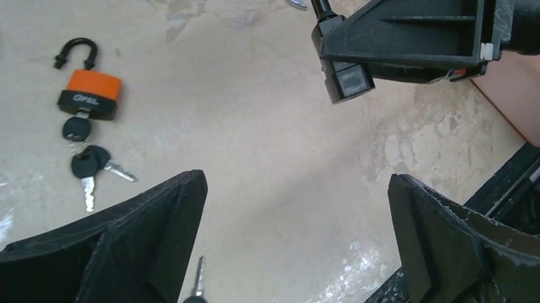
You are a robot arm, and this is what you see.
> The orange padlock would end up on which side, right or left, if the picture were turned through 180°?
Right.
> To get the orange padlock closer to the gripper, should someone slide it right or left in the camera image?
Right.
